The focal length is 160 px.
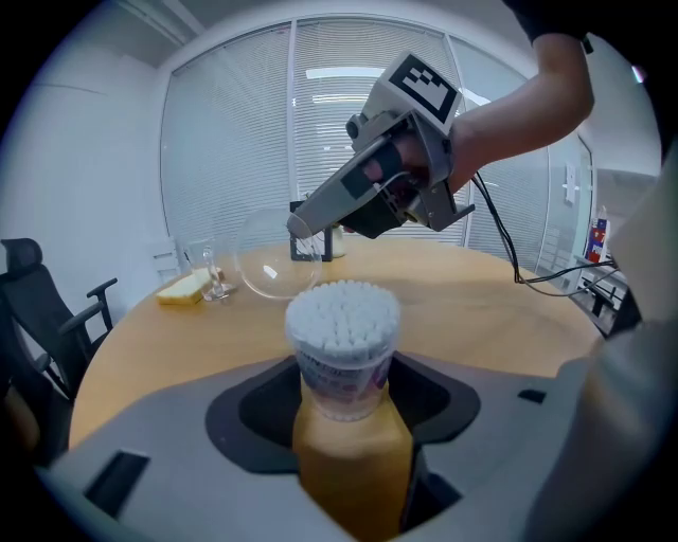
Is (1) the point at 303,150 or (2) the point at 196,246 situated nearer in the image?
(2) the point at 196,246

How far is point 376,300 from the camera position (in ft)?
0.241

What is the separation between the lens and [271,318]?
188 millimetres

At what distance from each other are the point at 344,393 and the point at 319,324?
37 mm

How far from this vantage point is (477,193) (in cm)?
79.6

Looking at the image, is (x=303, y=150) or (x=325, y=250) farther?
(x=303, y=150)

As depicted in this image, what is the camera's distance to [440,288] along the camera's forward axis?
0.243 m

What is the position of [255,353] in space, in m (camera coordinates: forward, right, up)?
(0.133, -0.082, -0.078)

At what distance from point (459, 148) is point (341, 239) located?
0.344 meters

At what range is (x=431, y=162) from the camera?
0.088m

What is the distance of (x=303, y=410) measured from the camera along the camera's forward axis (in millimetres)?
85

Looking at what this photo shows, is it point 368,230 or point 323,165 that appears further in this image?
point 323,165

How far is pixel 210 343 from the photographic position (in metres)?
0.138

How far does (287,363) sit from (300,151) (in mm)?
1007

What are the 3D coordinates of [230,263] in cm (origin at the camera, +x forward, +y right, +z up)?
(43.6, -34.3, 2.8)

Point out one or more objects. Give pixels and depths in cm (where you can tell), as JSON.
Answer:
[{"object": "uncapped cotton swab container", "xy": [342, 339], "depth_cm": 5.7}, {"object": "clear lid", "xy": [274, 256]}]

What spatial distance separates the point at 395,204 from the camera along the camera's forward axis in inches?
6.56

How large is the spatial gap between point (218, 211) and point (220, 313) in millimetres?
1020
